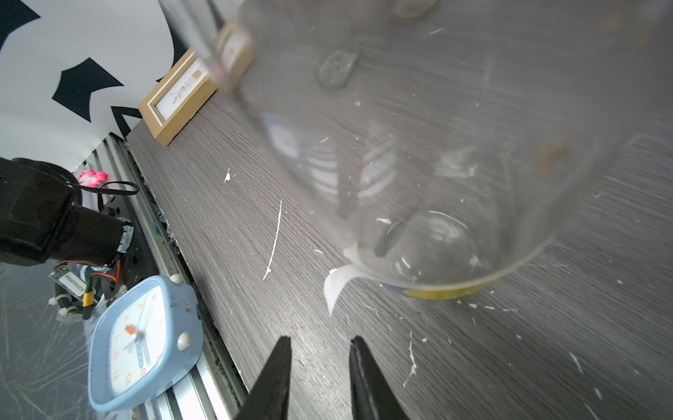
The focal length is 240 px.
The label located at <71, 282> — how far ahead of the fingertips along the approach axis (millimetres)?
161 mm

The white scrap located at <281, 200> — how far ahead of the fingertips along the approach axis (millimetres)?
165 mm

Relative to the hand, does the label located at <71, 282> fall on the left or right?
Left

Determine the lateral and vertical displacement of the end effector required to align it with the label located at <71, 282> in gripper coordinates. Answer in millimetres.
Left: 318 mm; down: 117 mm

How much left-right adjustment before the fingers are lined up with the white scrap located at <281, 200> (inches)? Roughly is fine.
Left: 2 in

